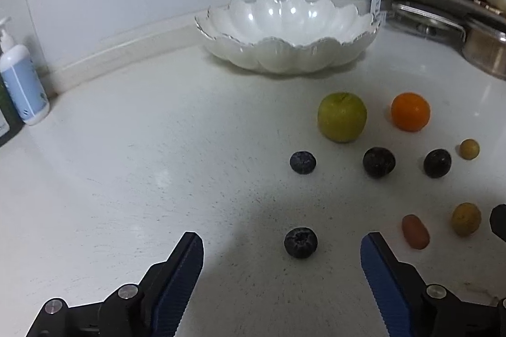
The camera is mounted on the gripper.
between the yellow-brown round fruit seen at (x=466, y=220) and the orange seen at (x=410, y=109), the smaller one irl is the yellow-brown round fruit.
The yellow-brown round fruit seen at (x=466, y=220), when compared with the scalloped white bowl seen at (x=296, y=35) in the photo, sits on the right.
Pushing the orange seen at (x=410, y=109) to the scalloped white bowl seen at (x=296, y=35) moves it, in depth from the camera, farther
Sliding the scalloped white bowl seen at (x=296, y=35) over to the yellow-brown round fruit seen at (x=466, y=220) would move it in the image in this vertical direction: down.
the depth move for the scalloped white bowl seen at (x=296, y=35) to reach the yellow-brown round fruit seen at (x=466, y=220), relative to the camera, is closer
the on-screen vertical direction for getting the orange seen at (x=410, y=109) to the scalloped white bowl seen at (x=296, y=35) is up
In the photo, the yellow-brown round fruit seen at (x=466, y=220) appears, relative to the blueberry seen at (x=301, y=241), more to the right.
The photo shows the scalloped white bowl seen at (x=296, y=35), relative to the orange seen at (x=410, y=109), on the left.
